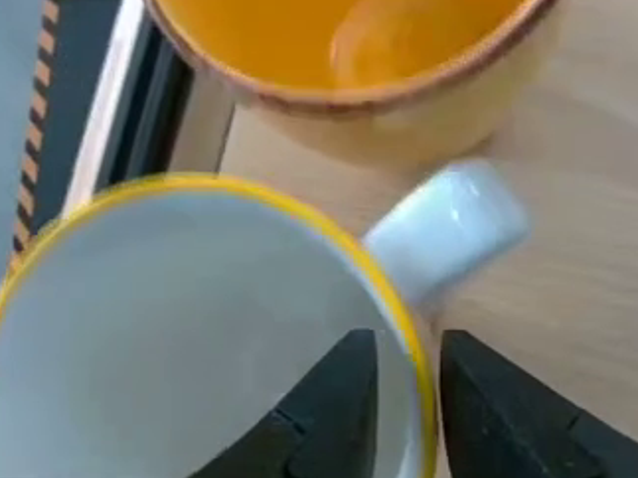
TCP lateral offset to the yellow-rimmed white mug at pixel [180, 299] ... 5cm left
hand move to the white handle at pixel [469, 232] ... 1cm right, 2cm up and 1cm forward
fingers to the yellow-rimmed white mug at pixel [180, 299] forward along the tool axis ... 2cm
